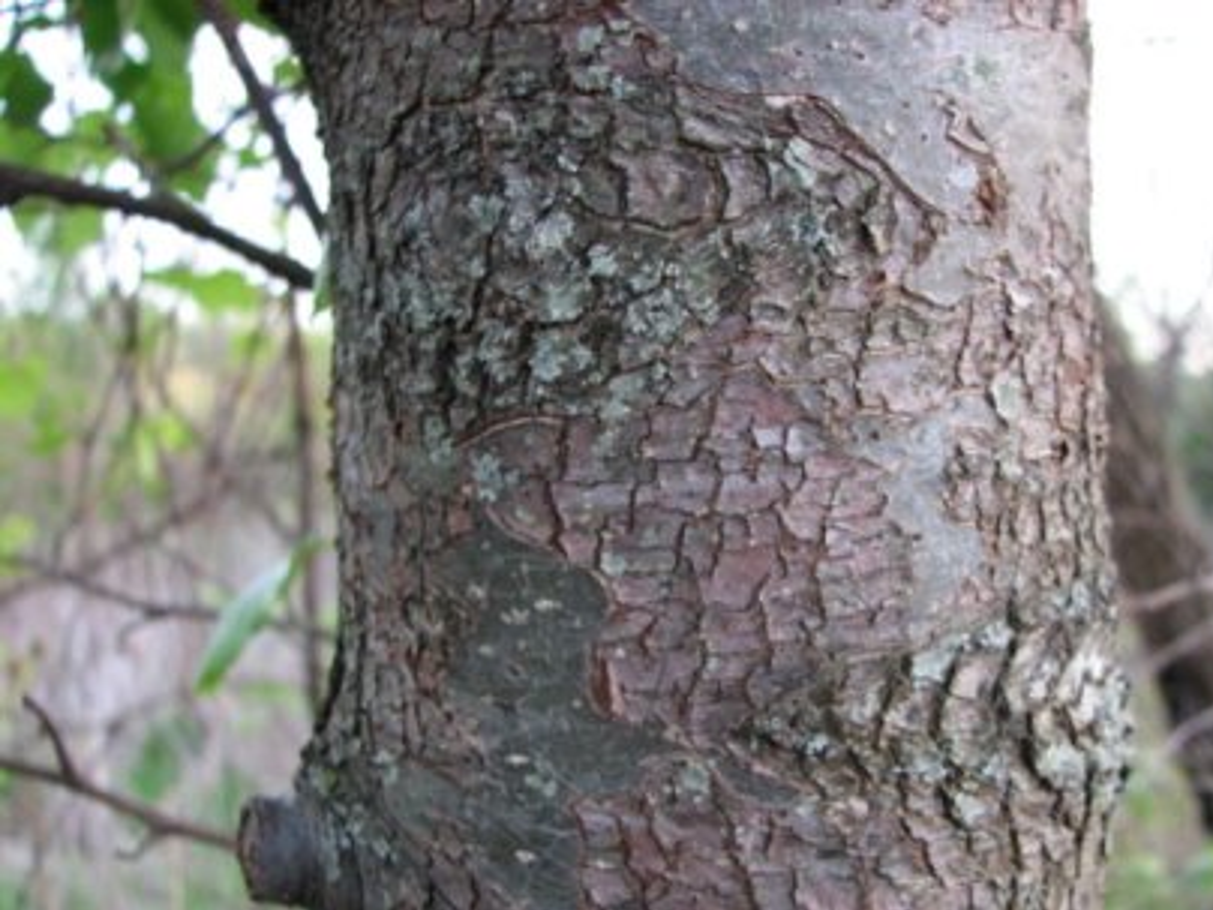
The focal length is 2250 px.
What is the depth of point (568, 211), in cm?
63.7
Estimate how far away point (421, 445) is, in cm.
65.9
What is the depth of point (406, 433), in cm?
66.3
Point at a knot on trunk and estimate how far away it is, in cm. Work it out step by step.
Position in the image: (280, 854)
Edges: (259, 797), (298, 905)
Apparent size = √((298 − 259)² + (905 − 797)²) = 115 px
Actual size ≈ 3.5 cm
Distance from the camera = focal length × actual size / apparent size = 2250 × 3.5 / 115 = 68.5 cm
